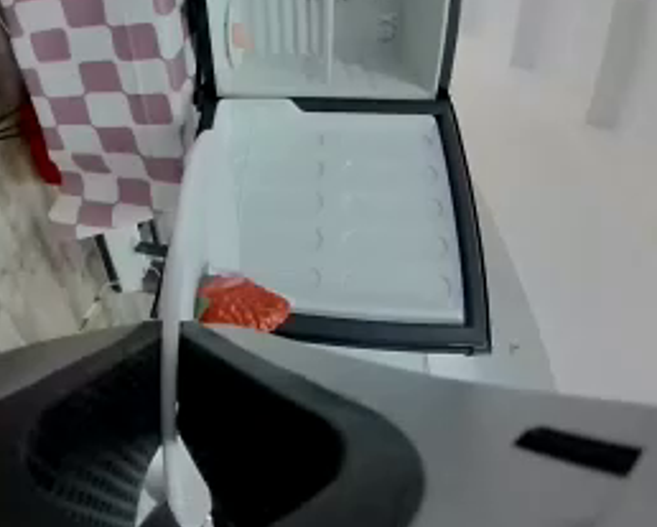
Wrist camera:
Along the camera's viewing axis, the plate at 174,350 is 10.2 cm out.
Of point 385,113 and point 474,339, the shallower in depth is point 474,339.
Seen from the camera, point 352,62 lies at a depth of 78.0 cm.
